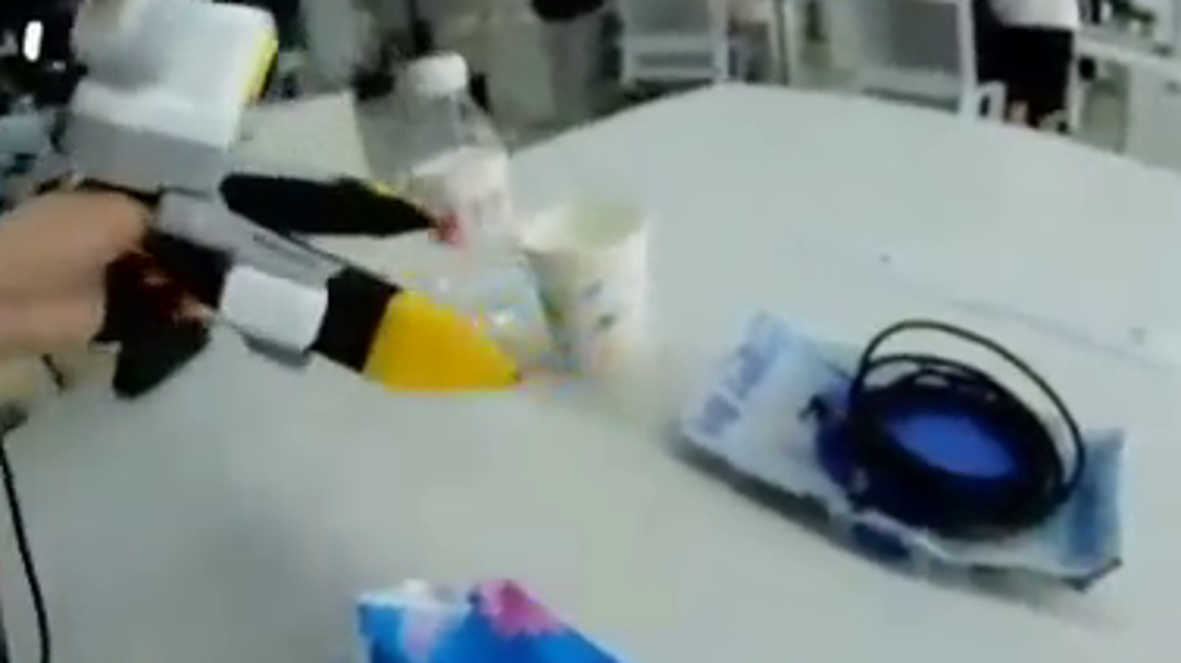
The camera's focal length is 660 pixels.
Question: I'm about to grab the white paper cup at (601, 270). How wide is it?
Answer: 5.7 centimeters.

